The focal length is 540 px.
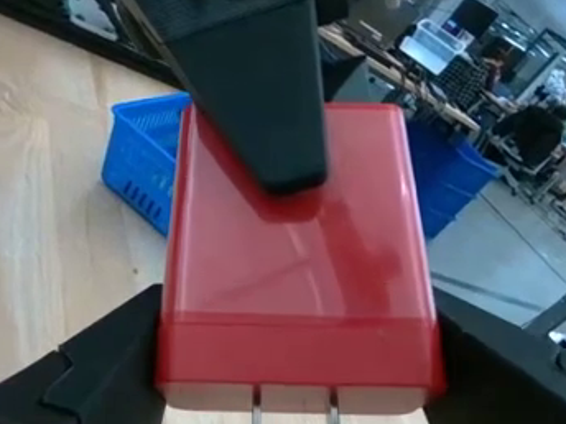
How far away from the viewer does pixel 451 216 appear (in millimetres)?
3597

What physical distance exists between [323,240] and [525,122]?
6.083m

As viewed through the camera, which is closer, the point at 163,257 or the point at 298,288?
the point at 298,288

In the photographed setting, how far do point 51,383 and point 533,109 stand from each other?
19.902 feet

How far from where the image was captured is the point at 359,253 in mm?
90

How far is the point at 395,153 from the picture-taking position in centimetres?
10.2

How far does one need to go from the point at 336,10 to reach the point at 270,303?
11.2 centimetres

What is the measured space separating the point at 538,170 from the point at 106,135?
5862 mm

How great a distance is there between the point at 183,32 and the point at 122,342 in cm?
5.7

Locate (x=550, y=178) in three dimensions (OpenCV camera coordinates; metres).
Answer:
(2.658, -0.338, 5.579)

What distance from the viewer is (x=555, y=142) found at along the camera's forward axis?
17.934 feet

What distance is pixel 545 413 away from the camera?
0.066m

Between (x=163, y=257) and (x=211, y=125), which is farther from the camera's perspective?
(x=163, y=257)

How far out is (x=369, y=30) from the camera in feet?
9.360

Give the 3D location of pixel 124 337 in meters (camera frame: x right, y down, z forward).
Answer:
(-0.023, 0.019, 0.076)

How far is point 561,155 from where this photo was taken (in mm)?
5467

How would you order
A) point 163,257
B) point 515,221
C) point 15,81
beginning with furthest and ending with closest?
point 515,221 → point 15,81 → point 163,257

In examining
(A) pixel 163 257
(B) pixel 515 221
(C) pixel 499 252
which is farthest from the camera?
(B) pixel 515 221

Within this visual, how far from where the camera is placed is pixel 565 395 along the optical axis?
0.211 ft

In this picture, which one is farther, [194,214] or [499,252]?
[499,252]

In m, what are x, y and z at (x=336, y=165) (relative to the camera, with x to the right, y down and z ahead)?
(0.009, -0.009, 0.099)

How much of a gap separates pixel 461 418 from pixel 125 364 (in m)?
0.052

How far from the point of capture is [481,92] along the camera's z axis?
5687 millimetres
